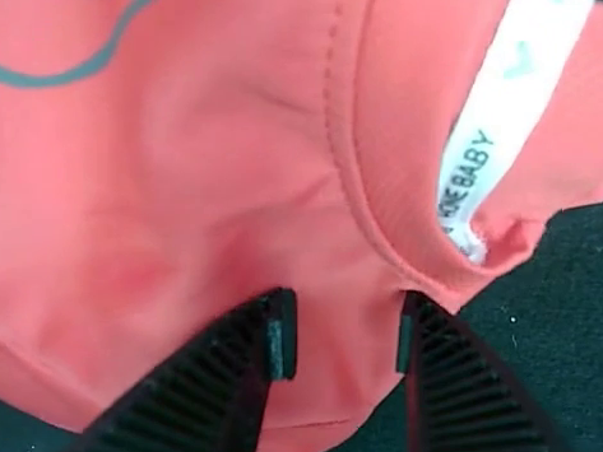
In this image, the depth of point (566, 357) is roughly 6.8 inches.
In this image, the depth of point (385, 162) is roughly 4.1 inches.
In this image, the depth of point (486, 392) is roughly 3.8 inches.
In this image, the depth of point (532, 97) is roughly 3.7 inches.
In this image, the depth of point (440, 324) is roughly 4.6 inches.
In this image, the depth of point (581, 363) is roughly 6.9 inches.
